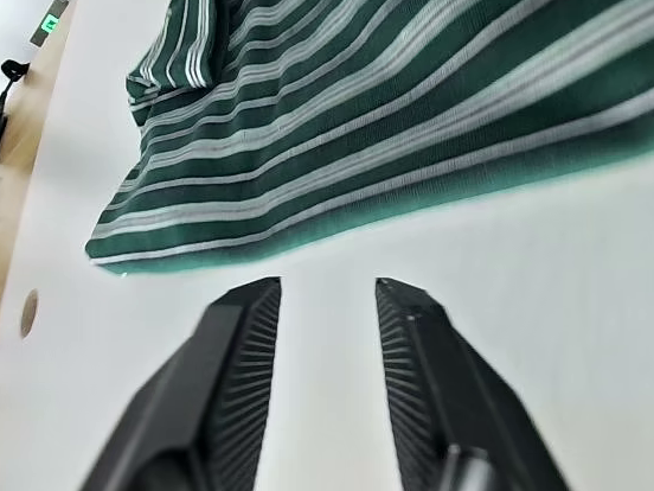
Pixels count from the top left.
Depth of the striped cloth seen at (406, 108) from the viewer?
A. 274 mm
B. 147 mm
B
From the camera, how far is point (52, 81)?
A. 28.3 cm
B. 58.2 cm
B
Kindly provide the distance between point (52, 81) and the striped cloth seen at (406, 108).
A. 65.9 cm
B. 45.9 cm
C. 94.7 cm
A
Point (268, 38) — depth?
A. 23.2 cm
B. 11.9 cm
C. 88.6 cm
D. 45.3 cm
A
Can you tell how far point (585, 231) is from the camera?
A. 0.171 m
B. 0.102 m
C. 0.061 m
B
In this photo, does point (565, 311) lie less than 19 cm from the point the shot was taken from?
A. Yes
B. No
A
